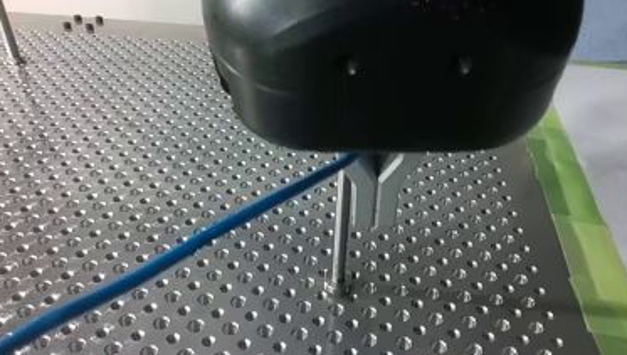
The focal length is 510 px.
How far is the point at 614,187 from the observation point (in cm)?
42.7

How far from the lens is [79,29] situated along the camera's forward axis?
68.4 cm

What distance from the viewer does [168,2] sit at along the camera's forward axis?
87.5 cm

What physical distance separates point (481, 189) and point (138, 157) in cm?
28.8

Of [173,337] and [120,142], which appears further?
[120,142]

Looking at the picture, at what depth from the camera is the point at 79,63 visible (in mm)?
598

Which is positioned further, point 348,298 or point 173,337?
point 348,298

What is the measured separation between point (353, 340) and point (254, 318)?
0.196ft

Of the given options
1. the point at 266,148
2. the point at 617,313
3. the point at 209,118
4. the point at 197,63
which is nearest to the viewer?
the point at 617,313

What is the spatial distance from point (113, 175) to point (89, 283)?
11.8 centimetres

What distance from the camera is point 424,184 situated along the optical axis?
419mm

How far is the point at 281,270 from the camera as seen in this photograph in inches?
13.19

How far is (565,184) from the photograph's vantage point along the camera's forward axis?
424 mm

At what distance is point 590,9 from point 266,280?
2.288ft

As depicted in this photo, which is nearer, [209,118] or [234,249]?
[234,249]

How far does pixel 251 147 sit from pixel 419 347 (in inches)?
9.50

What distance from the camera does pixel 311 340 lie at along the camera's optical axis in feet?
0.949

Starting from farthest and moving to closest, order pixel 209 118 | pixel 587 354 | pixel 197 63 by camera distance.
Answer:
1. pixel 197 63
2. pixel 209 118
3. pixel 587 354

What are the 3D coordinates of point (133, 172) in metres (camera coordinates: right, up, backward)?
(-0.145, 0.004, -0.422)

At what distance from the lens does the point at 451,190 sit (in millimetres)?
411

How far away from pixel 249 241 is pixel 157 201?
0.280 ft

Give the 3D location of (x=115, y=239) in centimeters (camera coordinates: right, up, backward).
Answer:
(-13.5, -4.3, -35.5)

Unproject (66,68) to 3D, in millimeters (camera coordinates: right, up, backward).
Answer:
(-273, 121, -584)
